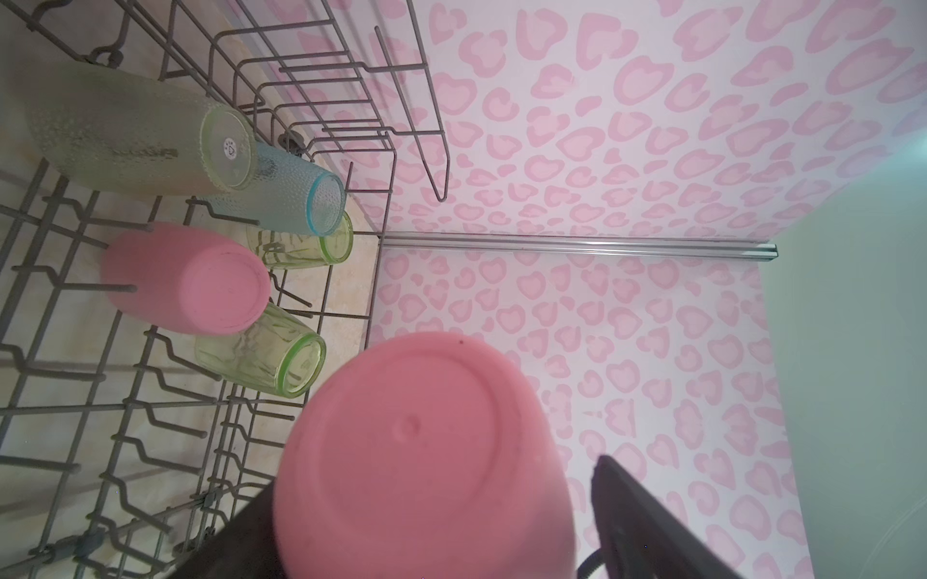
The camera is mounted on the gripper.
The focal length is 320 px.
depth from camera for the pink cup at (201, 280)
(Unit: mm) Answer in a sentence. The pink cup at (201, 280) has a depth from the camera of 207 mm.
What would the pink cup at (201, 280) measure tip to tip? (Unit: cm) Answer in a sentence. The overall length of the pink cup at (201, 280) works out to 12 cm.
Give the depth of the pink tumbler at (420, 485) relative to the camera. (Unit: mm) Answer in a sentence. From the viewpoint of this photo, the pink tumbler at (420, 485) is 65 mm away.
